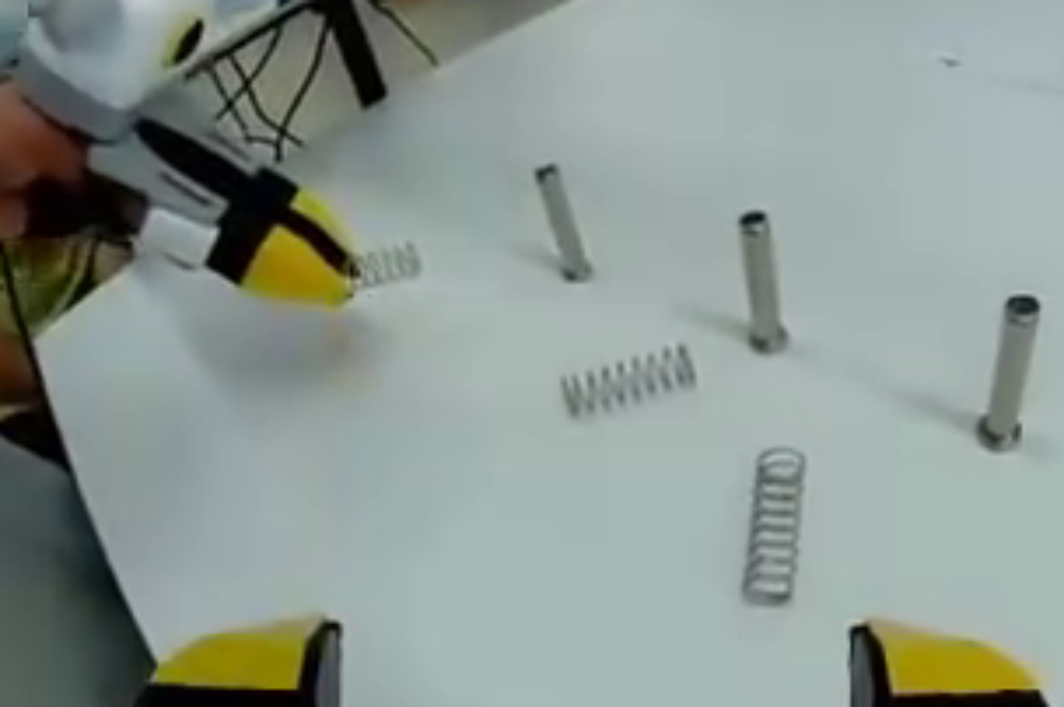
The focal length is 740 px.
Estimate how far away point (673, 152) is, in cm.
44.7
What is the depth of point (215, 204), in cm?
28.1
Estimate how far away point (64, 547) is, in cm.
29.4
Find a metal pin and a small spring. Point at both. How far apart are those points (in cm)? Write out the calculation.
Metal pin: at (1020, 316), depth ≈ 19.2 cm
Small spring: at (631, 383), depth ≈ 29.0 cm
Offset across the image ≈ 11.3 cm
Depth offset = 29.0 - 19.2 = 9.8 cm
Straight-line distance = √(offset across the image² + depth offset²) = √(11.3² + 9.8²) = 15.0 cm
